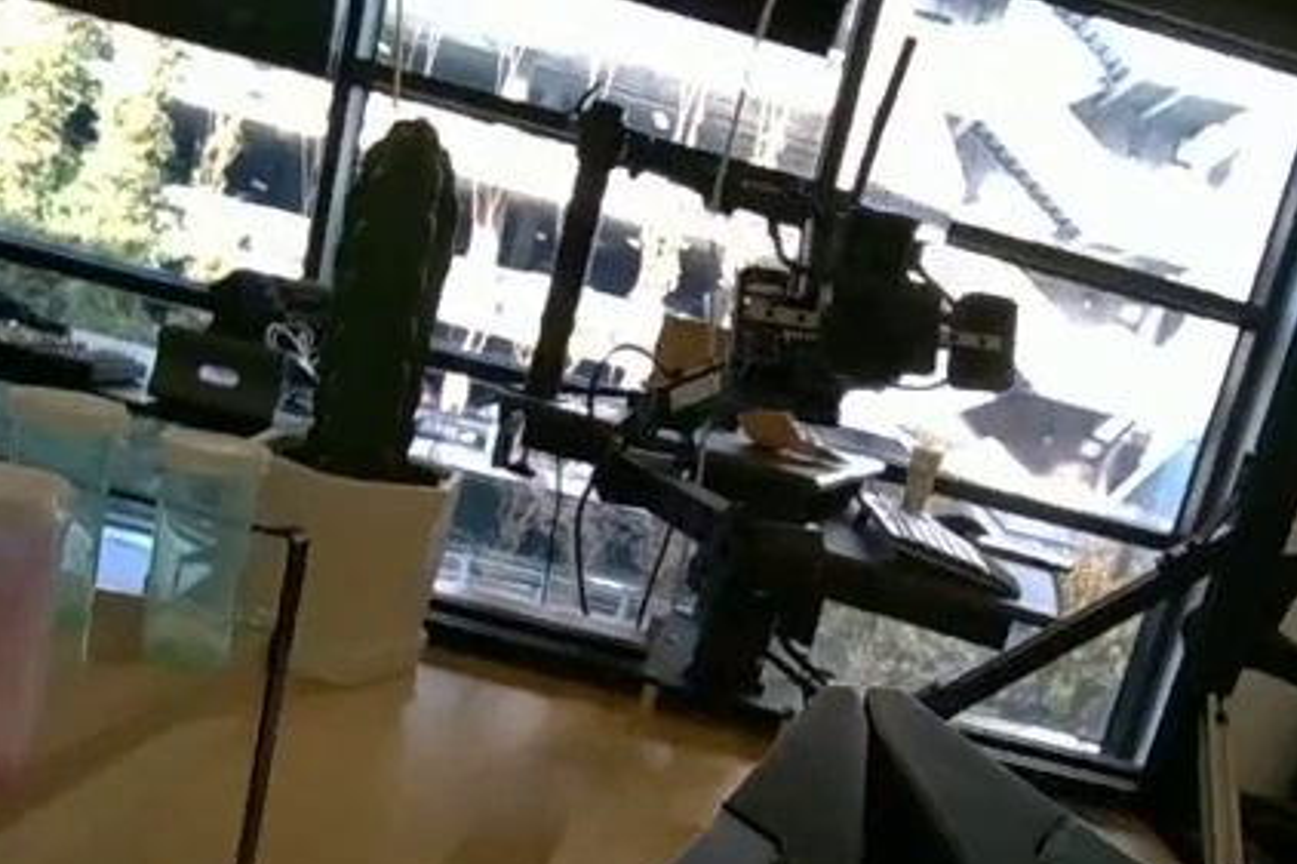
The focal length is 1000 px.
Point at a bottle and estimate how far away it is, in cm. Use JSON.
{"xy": [213, 462], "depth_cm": 26.5}
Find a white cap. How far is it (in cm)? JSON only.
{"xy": [75, 413], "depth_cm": 27.1}
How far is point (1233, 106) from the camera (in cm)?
326.6
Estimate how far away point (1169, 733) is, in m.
0.786
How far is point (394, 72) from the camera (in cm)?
318.0
